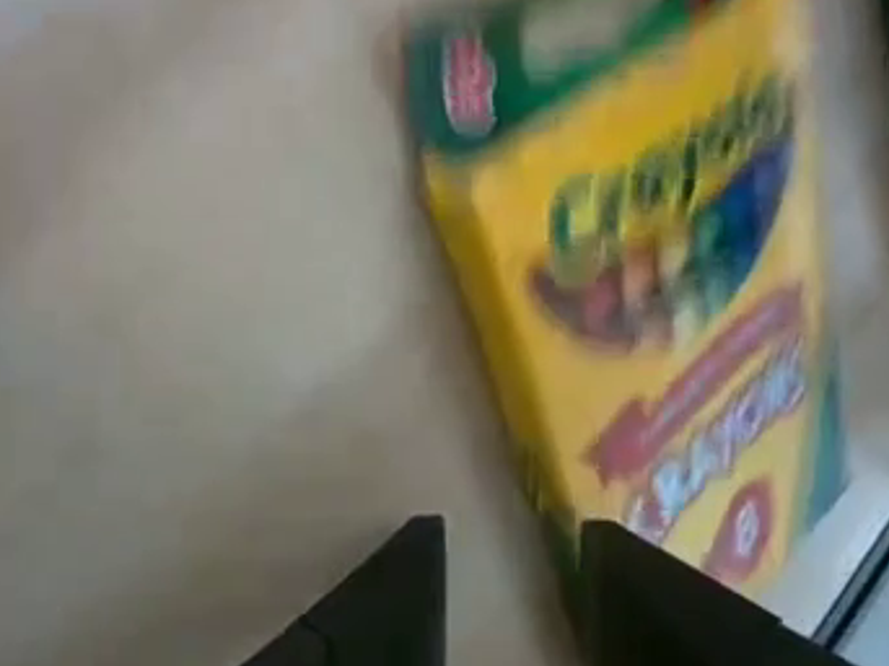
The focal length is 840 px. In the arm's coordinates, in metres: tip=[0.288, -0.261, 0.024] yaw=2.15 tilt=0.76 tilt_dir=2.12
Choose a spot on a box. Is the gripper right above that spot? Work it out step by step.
Box: pixel (618, 136)
Where the gripper would land: (479, 533)
Offset right in the image ≈ 0.017 m
Offset up in the image ≈ 0.051 m
Image right, in the arm's axes = (cos(yaw), sin(yaw)) = (cos(2.15), sin(2.15)) = (-0.547, 0.837)
Image up, in the arm's axes = (-sin(yaw), cos(yaw)) = (-0.837, -0.547)
Move = offset right × image right + offset up × image up = 0.017 × (-0.547, 0.837) + 0.051 × (-0.837, -0.547) = (-0.052, -0.014) m
Goal = tip + move = (0.288, -0.261) + (-0.052, -0.014) = (0.236, -0.275) m
Length of the move = √((-0.052)² + (-0.014)²) = 0.054 m
Lined up (within 0.02 m)? 0.054 ≥ 0.02, so no
